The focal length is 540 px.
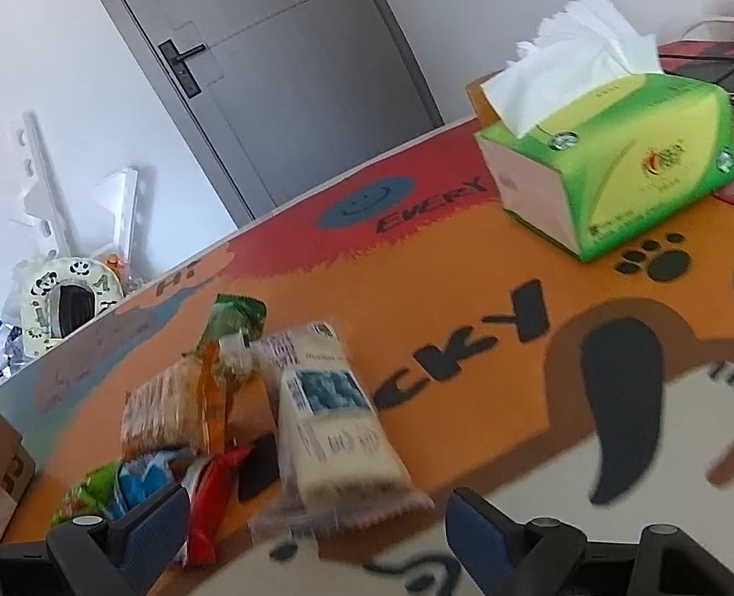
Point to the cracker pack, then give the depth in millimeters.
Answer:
[161,409], 235 millimeters

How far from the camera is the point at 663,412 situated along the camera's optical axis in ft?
0.565

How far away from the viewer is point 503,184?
1.046ft

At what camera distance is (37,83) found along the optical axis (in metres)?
1.566

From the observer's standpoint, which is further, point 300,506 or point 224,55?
point 224,55

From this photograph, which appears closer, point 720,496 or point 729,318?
point 720,496

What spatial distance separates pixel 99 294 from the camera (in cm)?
161.9

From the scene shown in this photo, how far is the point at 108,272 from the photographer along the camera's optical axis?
1600mm

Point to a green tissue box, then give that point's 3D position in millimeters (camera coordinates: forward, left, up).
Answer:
[625,169], at (245, -129, 66)

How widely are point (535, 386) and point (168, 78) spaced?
1.847 m

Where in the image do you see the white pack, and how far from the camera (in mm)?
(336, 437), 195 mm

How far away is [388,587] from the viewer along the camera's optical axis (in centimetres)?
16.1

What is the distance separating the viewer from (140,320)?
49.7 centimetres

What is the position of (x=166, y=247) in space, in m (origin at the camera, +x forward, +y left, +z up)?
(1.921, 0.733, 0.200)

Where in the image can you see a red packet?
[212, 504]

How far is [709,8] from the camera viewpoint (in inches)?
21.71

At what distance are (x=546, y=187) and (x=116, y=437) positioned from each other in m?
0.302

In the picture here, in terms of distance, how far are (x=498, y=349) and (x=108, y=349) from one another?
1.250ft

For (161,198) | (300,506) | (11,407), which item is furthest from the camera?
(161,198)

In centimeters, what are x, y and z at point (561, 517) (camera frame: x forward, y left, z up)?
(15.8, -6.4, -6.8)

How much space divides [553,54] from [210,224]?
1.795 m
